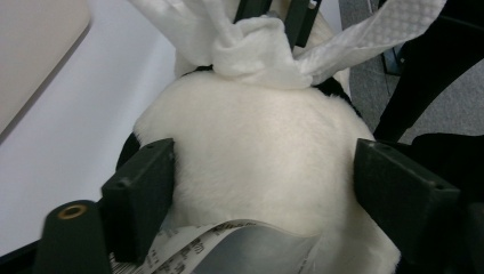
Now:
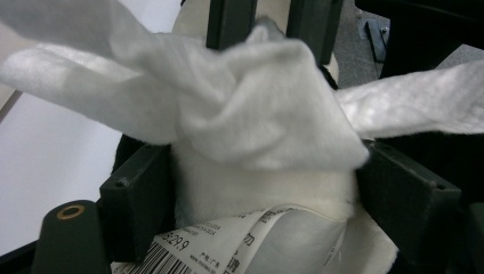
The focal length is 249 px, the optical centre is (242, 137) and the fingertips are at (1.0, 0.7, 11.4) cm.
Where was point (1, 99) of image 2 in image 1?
[35, 84]
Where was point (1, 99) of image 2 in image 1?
[35, 84]
